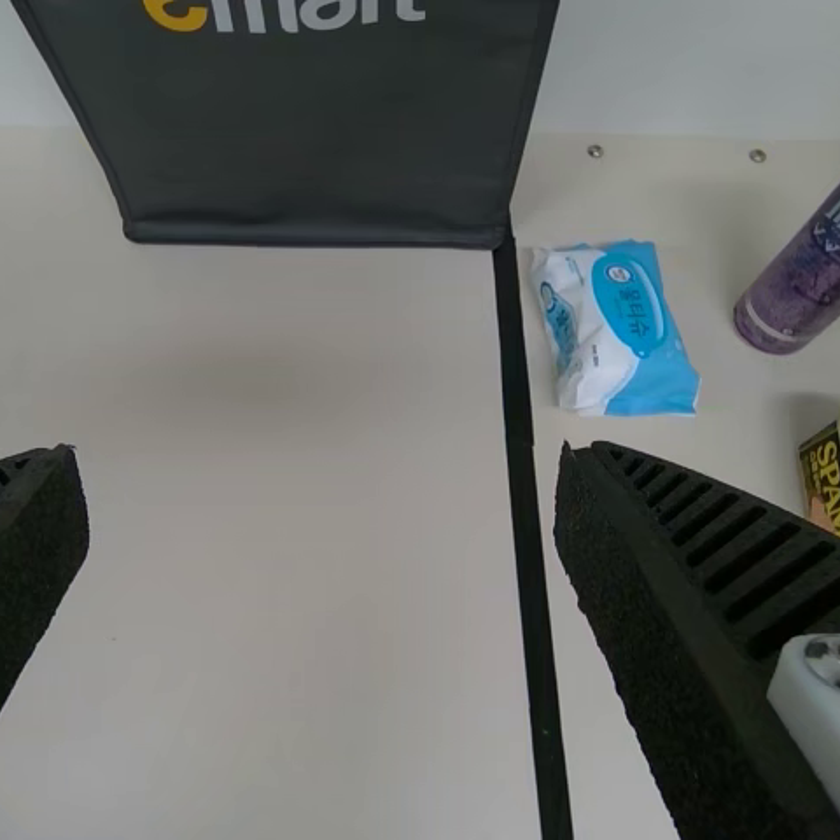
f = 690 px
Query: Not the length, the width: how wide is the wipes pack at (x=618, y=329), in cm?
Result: About 8.3 centimetres.
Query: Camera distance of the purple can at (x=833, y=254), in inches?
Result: Maybe 16.2 inches.
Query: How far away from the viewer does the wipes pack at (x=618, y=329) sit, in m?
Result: 0.443 metres, roughly.
